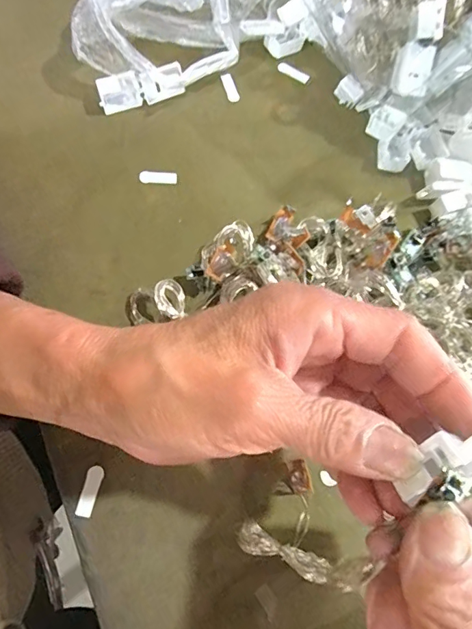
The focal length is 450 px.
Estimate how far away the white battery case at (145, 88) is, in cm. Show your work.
Opposite edges: (99, 98), (182, 78)
Physical size ≈ 5.5 cm
Apparent size = √((182 - 99)² + (98 - 78)²) = 85 px
Distance = focal length · physical size / apparent size = 450 · 5.5 / 85 = 29.1 cm
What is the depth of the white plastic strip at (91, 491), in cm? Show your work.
Opposite edges: (98, 465), (82, 518)
Physical size ≈ 2.7 cm
Apparent size = √((98 - 82)² + (518 - 465)²) = 55 px
Distance = focal length · physical size / apparent size = 450 · 2.7 / 55 = 22.1 cm
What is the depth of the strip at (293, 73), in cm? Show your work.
Opposite edges: (278, 64), (308, 81)
Physical size ≈ 2.5 cm
Apparent size = √((308 - 278)² + (81 - 64)²) = 34 px
Distance = focal length · physical size / apparent size = 450 · 2.5 / 34 = 33.1 cm
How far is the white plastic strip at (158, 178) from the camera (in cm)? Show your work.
Opposite edges: (138, 177), (177, 178)
Physical size ≈ 2.4 cm
Apparent size = √((177 - 138)² + (178 - 177)²) = 39 px
Distance = focal length · physical size / apparent size = 450 · 2.4 / 39 = 27.7 cm
